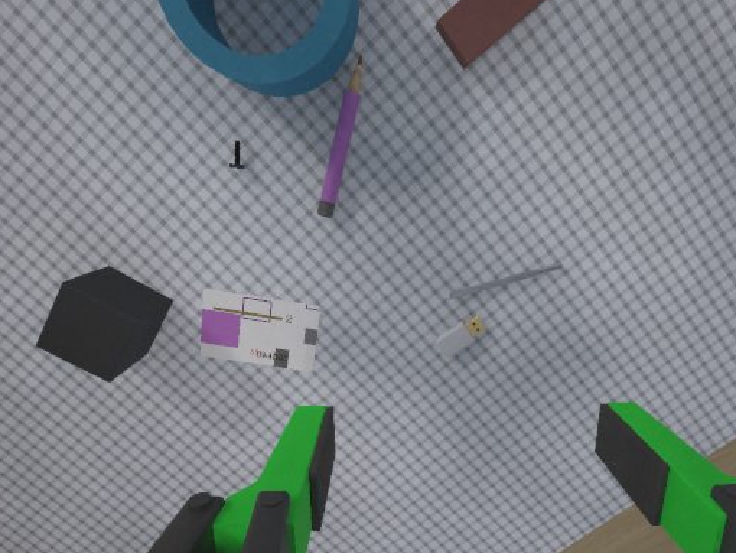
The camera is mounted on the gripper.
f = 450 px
Distance (the block near (x=495, y=6), point (x=673, y=189)):
17.3 cm
the pen near (x=341, y=143) depth estimate:
29.9 cm
Distance (the USB stick near (x=459, y=335), the bolt near (x=237, y=158)):
19.8 cm
